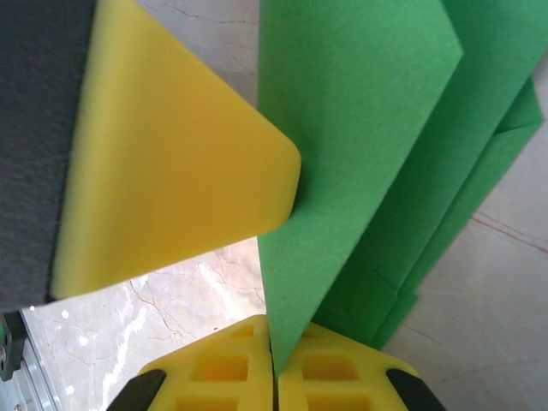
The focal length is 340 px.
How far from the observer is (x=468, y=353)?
0.067 meters

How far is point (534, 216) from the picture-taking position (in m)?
0.059

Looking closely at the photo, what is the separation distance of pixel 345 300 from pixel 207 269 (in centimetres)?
5.4

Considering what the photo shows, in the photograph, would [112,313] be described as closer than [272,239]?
No

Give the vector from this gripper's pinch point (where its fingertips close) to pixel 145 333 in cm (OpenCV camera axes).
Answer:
(-5.6, 2.1, 5.6)

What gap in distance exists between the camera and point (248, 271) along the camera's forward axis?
0.105 m

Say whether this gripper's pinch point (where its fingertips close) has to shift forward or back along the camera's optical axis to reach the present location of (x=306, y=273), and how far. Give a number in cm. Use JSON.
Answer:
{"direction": "back", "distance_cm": 2.7}

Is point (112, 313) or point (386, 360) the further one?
point (112, 313)

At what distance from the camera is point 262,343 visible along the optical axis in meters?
0.073

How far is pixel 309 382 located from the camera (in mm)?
60

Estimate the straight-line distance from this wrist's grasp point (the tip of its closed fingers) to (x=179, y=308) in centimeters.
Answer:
5.3

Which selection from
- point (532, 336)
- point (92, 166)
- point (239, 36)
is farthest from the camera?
point (239, 36)

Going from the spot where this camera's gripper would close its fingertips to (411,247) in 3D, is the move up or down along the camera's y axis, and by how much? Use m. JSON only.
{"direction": "up", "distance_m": 0.026}

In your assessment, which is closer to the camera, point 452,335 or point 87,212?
point 87,212

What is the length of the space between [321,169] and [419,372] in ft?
0.166

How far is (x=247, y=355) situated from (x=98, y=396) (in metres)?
0.168

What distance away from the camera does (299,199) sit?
6.6 centimetres

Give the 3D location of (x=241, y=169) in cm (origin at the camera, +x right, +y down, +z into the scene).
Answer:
(-0.4, -0.6, 5.2)

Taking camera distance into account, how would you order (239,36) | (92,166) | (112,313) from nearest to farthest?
(92,166)
(239,36)
(112,313)

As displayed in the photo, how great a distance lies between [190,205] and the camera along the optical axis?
46mm

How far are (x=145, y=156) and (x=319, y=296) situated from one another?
4.2cm

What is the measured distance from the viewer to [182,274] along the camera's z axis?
0.127 meters

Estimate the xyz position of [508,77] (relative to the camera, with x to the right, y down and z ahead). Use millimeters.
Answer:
(42, -23, 58)

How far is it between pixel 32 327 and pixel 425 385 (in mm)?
300

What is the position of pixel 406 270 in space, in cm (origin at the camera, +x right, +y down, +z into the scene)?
(3.0, 1.4, 7.3)

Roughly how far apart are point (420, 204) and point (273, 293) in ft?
0.118

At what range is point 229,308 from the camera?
112 millimetres
